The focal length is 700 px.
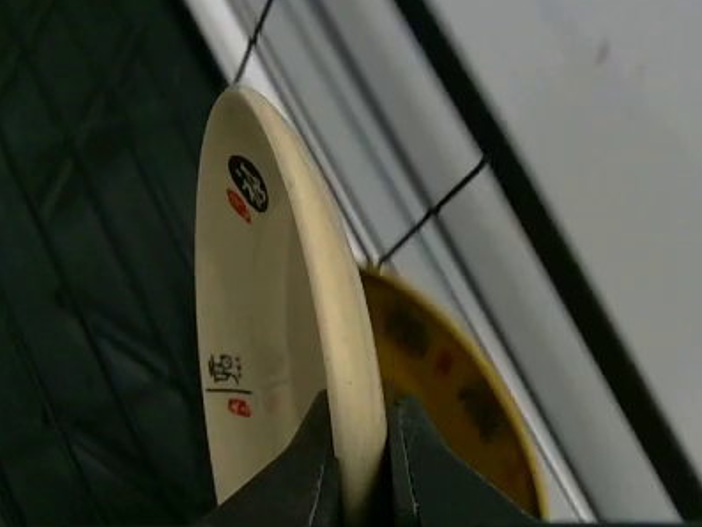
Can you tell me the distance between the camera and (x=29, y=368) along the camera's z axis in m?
0.300

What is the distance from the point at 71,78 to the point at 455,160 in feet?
0.683

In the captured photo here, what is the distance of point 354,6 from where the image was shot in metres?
0.272

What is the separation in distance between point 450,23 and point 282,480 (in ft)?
1.158

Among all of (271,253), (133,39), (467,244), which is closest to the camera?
(271,253)

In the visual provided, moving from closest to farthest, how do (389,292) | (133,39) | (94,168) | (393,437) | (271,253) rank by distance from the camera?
(393,437)
(271,253)
(389,292)
(94,168)
(133,39)

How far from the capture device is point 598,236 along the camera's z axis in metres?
0.363

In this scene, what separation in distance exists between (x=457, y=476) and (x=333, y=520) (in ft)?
0.062

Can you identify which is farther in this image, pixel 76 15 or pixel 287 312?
pixel 76 15

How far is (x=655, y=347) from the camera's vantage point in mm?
354

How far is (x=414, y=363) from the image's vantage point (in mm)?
238

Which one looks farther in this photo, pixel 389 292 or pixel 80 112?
pixel 80 112

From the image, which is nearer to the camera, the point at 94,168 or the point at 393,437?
the point at 393,437

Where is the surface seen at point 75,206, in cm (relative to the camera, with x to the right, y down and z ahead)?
(-12.9, -2.6, 33.3)

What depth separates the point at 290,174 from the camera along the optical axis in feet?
0.441

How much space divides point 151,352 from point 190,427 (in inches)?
1.51

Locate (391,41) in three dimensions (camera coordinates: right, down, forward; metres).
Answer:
(0.015, -0.082, 0.265)

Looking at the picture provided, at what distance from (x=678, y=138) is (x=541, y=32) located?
0.090 meters

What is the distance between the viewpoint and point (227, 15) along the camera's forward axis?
0.383m

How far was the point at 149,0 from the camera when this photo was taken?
0.382m

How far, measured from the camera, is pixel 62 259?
0.322 metres

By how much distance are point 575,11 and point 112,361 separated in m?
0.272

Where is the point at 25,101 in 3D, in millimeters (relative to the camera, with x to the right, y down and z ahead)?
(-155, -77, 342)
